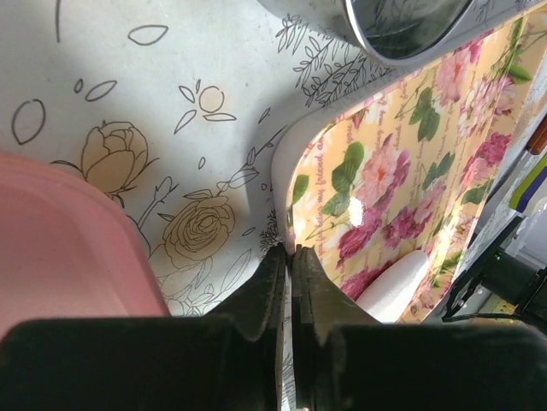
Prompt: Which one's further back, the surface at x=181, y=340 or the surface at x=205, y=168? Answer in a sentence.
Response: It would be the surface at x=205, y=168.

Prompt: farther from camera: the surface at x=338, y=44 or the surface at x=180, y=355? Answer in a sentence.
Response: The surface at x=338, y=44 is the farther one.

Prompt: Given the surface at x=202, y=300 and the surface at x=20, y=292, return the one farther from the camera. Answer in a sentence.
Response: The farther one is the surface at x=202, y=300.

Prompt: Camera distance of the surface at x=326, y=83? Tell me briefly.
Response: Around 128 mm.

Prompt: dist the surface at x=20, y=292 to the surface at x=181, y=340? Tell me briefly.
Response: Roughly 80 mm in a straight line.

